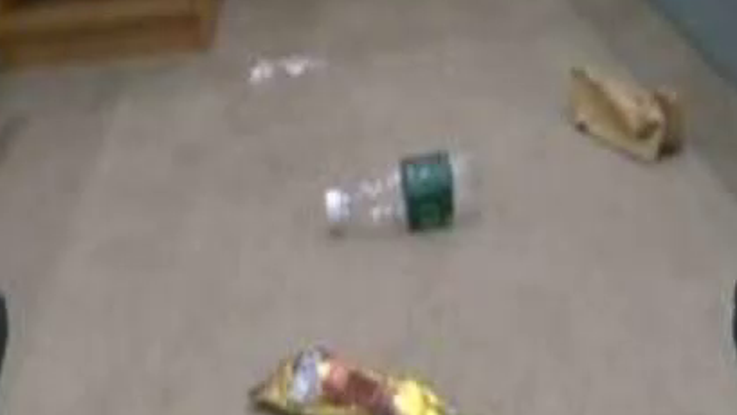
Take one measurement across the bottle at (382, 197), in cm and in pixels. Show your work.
Physical size ≈ 17.2 cm
Opposite edges: (326, 206), (472, 185)
Apparent size = √((472 − 326)² + (206 − 185)²) = 148 px
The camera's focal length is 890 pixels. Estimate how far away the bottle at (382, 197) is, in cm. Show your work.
Distance from the camera = focal length × physical size / apparent size = 890 × 17.2 / 148 = 103.4 cm
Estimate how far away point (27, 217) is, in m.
1.15
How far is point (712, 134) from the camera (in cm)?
115.2
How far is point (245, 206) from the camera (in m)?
1.12
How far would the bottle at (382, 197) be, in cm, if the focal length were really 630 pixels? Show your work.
Distance from the camera = focal length × physical size / apparent size = 630 × 17.2 / 148 = 73.2 cm
